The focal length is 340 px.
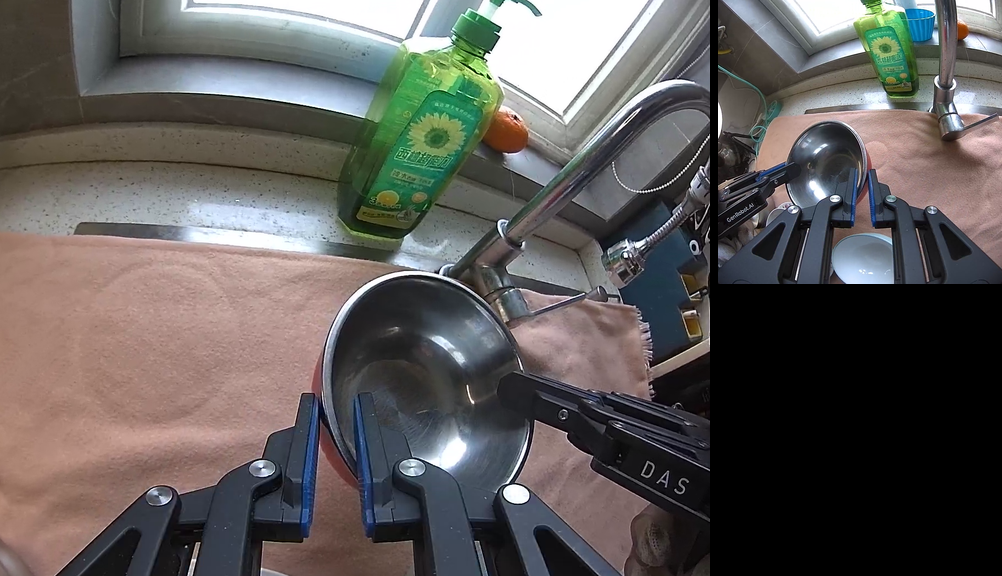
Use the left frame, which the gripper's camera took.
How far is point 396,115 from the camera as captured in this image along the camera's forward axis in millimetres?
242

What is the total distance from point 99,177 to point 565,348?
567 mm

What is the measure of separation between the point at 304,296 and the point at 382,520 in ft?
0.679

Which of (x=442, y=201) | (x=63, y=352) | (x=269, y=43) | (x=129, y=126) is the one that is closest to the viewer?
(x=63, y=352)

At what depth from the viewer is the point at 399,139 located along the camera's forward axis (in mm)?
252

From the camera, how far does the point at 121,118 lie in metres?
0.266

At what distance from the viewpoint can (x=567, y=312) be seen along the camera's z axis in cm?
36.4

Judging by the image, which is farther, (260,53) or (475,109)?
(260,53)

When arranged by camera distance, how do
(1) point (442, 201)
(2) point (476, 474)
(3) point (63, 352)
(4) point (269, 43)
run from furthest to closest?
(1) point (442, 201)
(4) point (269, 43)
(3) point (63, 352)
(2) point (476, 474)

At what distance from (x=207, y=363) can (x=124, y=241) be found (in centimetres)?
12.9

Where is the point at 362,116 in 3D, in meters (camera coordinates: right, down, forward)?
(0.011, -0.186, 0.331)

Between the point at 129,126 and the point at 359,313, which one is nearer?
the point at 359,313

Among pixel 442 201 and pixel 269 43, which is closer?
pixel 269 43

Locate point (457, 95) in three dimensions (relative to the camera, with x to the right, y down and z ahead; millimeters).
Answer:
(77, -144, 214)

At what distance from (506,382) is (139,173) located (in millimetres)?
388

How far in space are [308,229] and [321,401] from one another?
0.249 metres

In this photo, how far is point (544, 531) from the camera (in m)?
0.051

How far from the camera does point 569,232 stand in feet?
1.598

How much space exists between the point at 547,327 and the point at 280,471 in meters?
0.360

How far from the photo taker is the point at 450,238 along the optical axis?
406mm

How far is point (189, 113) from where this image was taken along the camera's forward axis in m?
0.288

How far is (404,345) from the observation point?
174 millimetres

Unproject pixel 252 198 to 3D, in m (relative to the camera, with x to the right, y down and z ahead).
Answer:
(-0.106, -0.095, 0.334)
